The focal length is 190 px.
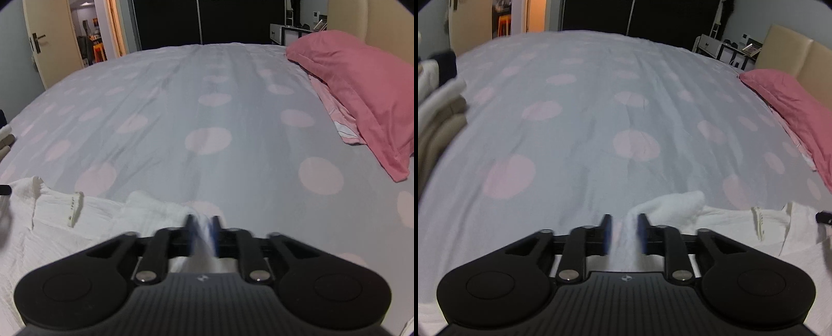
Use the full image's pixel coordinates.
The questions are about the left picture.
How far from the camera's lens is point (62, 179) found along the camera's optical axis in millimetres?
269

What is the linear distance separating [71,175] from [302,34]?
5.202ft

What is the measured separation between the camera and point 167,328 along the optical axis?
0.112 feet

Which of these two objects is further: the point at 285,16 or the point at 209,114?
the point at 285,16

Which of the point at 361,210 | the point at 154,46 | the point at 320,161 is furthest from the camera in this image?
the point at 154,46

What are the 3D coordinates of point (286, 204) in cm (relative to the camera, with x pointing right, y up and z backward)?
(9.5, -3.8, -20.8)

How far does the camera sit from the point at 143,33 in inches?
69.66

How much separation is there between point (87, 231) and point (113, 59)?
1315 mm

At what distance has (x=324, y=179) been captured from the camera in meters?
0.228

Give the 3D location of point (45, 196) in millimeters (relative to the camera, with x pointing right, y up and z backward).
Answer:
(-273, -42, -243)

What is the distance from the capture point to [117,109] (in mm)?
428

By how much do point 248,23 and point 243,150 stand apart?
2.114 m

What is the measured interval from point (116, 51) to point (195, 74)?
3573 millimetres

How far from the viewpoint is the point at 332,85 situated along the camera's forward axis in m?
0.396

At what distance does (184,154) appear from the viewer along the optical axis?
284mm

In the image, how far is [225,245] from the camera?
0.088 metres

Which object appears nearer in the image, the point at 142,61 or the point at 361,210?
the point at 361,210
